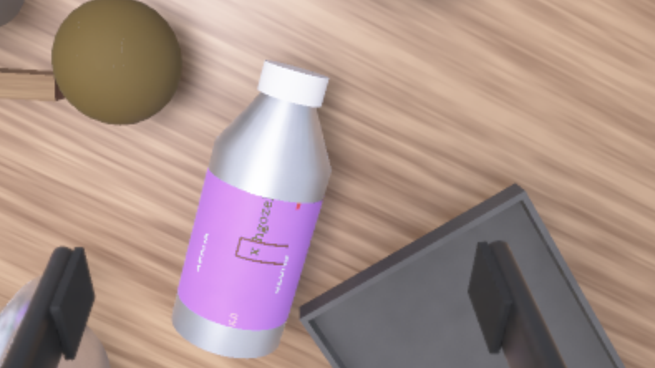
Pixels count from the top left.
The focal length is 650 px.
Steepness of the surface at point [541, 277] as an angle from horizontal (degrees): 0°
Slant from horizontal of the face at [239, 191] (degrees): 21°
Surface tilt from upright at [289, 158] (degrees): 56°
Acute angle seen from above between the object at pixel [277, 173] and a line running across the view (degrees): 74°
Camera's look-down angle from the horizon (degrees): 76°
